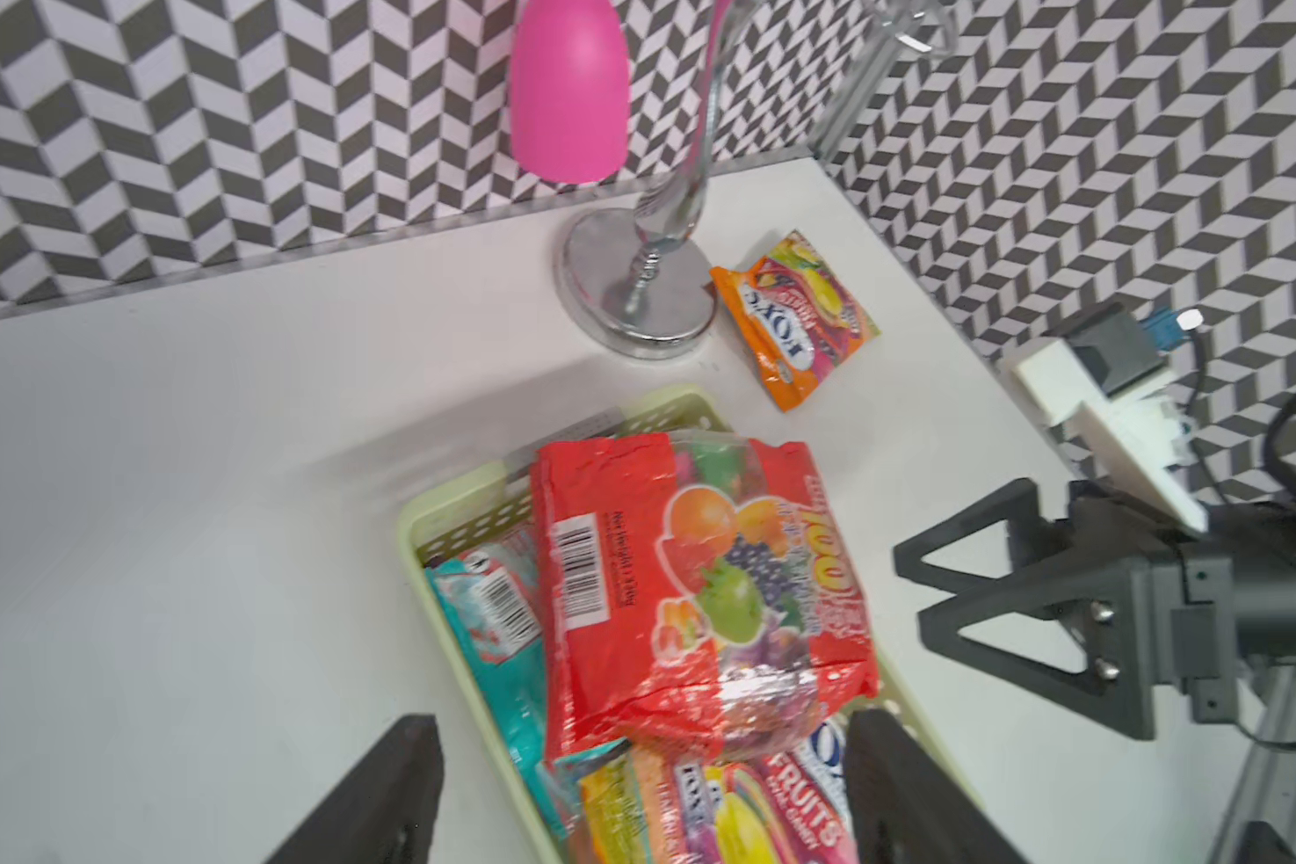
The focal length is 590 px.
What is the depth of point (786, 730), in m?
0.282
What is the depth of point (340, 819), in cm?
6.7
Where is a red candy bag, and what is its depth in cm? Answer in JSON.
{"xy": [708, 622], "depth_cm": 28.4}
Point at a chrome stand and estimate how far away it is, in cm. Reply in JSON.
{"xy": [632, 274], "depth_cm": 53.0}
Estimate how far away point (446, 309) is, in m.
0.483
